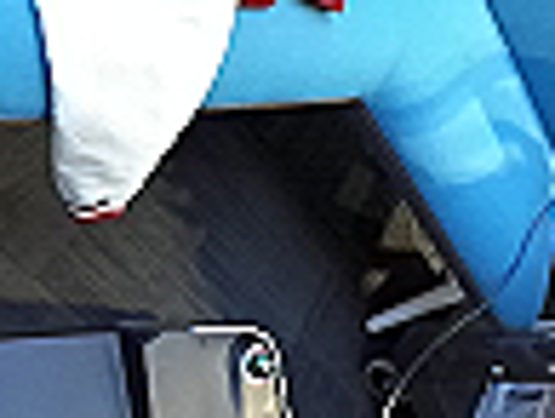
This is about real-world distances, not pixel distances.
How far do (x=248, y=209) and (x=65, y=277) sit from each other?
1.477 feet

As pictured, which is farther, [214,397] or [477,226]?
[477,226]

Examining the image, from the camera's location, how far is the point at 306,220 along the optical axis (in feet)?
4.278

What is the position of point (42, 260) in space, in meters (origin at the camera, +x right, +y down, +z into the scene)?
(-0.382, 0.084, 0.837)

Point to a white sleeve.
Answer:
(134, 77)

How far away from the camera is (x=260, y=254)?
3.828 ft

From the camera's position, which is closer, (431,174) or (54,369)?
(54,369)

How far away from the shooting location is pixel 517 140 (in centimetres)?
102.7

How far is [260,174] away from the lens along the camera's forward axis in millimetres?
1232

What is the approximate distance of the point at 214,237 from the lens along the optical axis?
1092mm

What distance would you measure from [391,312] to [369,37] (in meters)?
0.750

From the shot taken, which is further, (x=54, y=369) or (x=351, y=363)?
(x=351, y=363)

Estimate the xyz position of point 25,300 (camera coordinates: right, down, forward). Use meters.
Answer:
(-0.394, 0.144, 0.802)

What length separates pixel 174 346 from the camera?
670 mm

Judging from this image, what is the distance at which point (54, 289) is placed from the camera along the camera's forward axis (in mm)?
836

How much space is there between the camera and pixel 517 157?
1.010 meters

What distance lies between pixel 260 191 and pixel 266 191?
2.0 cm

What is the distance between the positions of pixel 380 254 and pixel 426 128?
0.673m
